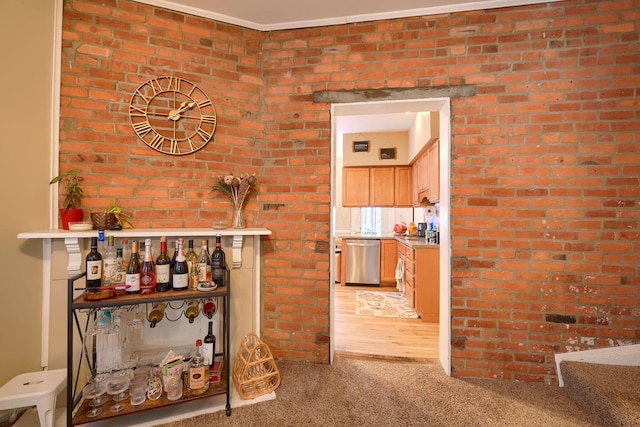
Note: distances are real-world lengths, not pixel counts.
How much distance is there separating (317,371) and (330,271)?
0.75m

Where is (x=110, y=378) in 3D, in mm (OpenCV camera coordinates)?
(-1248, 983, 1629)

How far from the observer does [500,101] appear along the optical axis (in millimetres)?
1963

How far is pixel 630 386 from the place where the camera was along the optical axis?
4.92 ft

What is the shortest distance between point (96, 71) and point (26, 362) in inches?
75.3

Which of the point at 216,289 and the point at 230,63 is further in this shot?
the point at 230,63

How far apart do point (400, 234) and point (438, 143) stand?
6.95 feet

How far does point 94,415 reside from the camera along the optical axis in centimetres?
142

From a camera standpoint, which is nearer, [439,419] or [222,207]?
[439,419]

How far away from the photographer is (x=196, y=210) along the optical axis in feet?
6.80

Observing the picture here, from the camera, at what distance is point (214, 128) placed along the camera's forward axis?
2.11 m

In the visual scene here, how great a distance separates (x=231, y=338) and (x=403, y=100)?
2.24 m

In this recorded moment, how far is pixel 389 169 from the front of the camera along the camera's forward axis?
541 centimetres

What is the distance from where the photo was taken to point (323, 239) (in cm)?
219

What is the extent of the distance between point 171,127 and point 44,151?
2.50ft

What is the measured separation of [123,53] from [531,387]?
365 cm

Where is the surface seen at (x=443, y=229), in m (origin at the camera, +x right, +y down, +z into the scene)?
(0.98, 0.13, 2.16)

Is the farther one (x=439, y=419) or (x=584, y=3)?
(x=584, y=3)

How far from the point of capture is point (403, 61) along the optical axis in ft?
6.83

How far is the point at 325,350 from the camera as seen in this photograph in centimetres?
217

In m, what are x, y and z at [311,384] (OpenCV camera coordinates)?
(-0.06, 1.19, 1.91)
